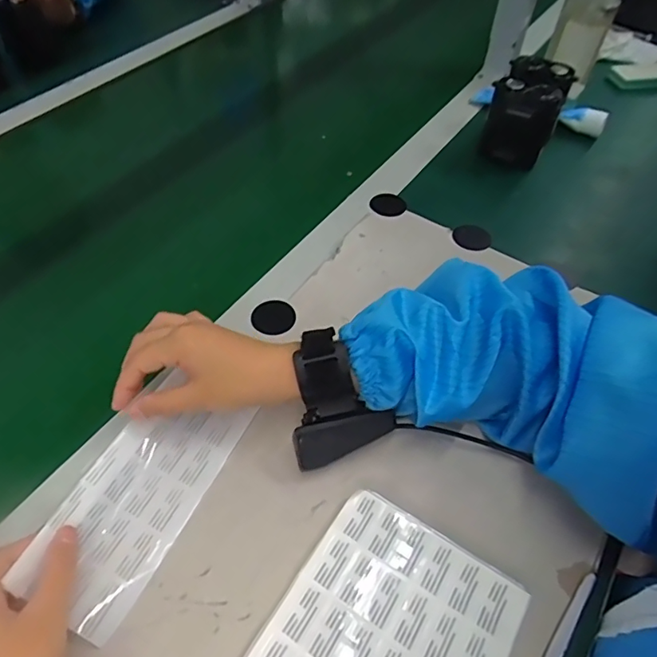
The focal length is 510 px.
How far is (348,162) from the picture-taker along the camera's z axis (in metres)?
1.332

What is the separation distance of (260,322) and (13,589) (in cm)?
24.4

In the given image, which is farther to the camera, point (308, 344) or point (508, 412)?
point (508, 412)

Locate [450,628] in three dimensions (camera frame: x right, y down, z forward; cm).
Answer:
(6.9, 17.0, 29.4)

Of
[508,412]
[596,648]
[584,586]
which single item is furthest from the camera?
[508,412]

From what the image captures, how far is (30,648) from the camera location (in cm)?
24.7

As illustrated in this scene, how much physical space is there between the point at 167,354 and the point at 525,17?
0.683m

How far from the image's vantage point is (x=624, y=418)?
27.5 cm

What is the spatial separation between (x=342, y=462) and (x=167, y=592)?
13.4cm

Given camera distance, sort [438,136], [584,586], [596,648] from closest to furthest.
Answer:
1. [596,648]
2. [584,586]
3. [438,136]

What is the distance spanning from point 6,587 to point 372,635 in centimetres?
20.0

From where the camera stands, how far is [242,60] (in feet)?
3.517

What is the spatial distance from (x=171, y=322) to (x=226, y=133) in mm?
969

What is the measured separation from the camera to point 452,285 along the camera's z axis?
36.9 cm

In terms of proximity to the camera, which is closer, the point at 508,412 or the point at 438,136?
the point at 508,412

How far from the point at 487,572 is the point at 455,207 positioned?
0.400 meters

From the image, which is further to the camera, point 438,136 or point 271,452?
point 438,136

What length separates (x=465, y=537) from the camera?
1.095ft

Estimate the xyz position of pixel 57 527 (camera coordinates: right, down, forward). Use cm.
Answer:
(-15.9, 11.7, 29.9)

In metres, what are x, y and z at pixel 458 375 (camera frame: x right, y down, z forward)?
(0.083, 0.030, 0.328)

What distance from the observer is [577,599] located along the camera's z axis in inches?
12.42

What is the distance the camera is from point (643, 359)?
0.951 feet

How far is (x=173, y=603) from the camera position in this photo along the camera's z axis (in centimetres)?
30.5
